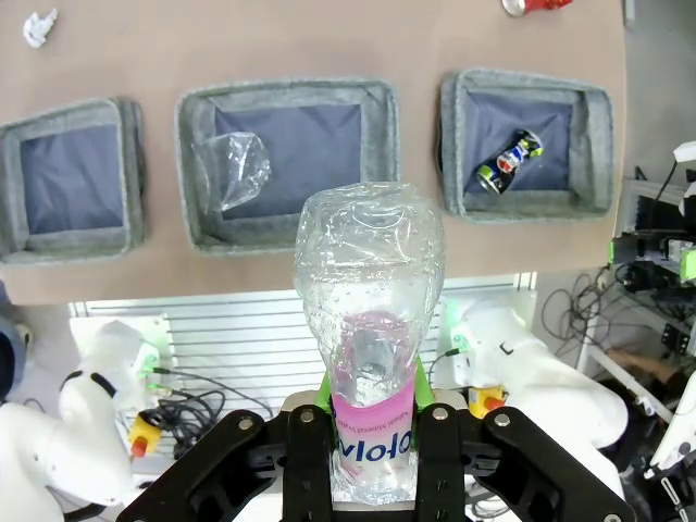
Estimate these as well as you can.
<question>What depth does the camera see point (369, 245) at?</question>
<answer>3.9 inches</answer>
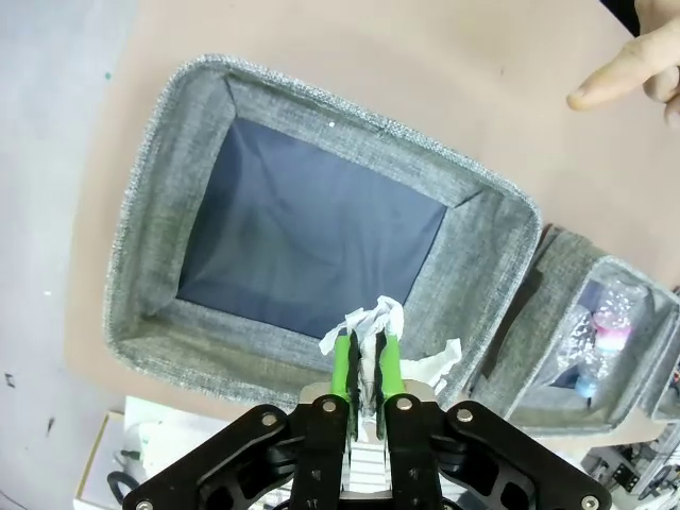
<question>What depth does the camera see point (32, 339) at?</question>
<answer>44.8 inches</answer>
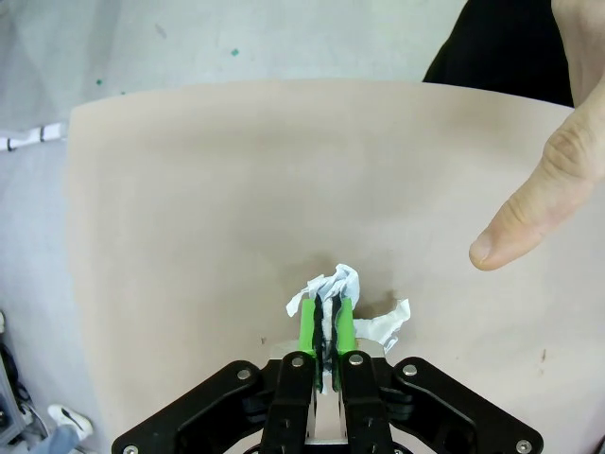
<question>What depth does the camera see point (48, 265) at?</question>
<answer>44.0 inches</answer>
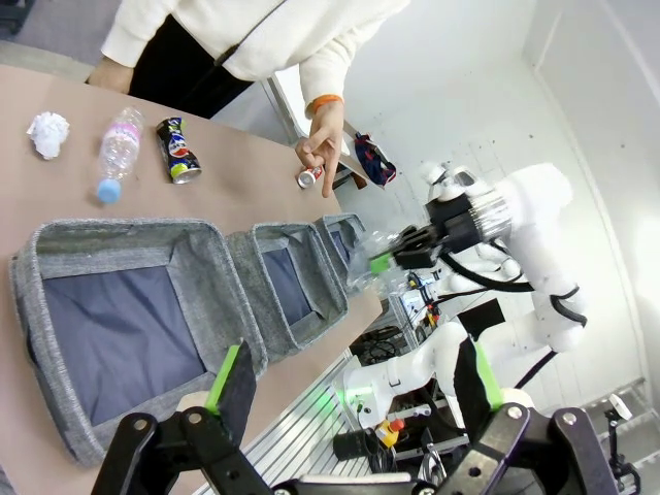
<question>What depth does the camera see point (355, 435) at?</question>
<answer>37.0 inches</answer>
